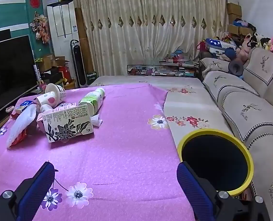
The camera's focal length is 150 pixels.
Out of the spotted paper cup near (47,100) and the floral sheet near (183,106), the one further from the camera is the floral sheet.
The surface at (73,114) has a depth from the camera of 0.33m.
In terms of distance to the camera, between the surface at (82,24) and the surface at (9,213) the larger belongs to the surface at (82,24).
Between the spotted paper cup near (47,100) and the floral sheet near (183,106), the distance is 1.36m.
Ranking the surface at (63,14) and the surface at (150,19) by depth, the farther comes out as the surface at (150,19).
The surface at (206,74) and the surface at (174,172) differ in depth, and the closer of them is the surface at (174,172).
